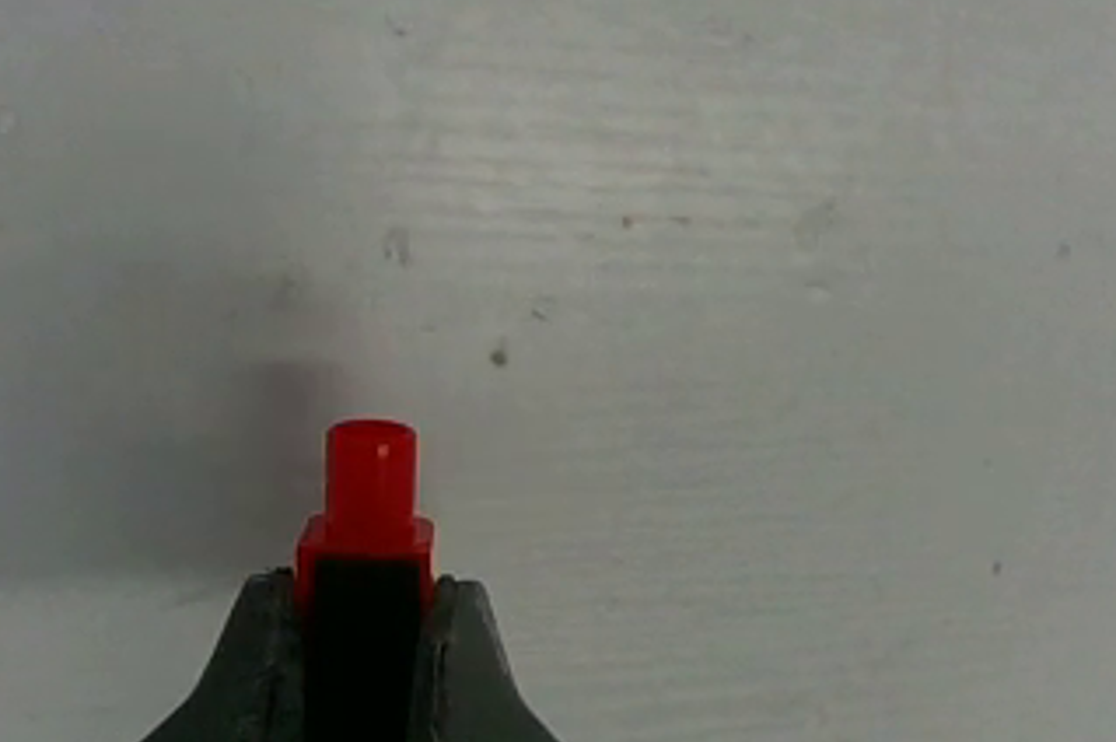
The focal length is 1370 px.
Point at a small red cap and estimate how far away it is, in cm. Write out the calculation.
Position in the image: (369, 488)
Endpoints: (343, 421), (365, 559)
Size in pixels = sqrt((365 - 343)^2 + (559 - 421)^2) = 140 px
Physical size ≈ 1.3 cm
Depth = focal length * physical size / size in pixels = 1370 * 1.3 / 140 = 12.7 cm
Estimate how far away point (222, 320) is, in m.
0.147
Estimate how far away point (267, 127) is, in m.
0.138
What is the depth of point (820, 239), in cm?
15.8
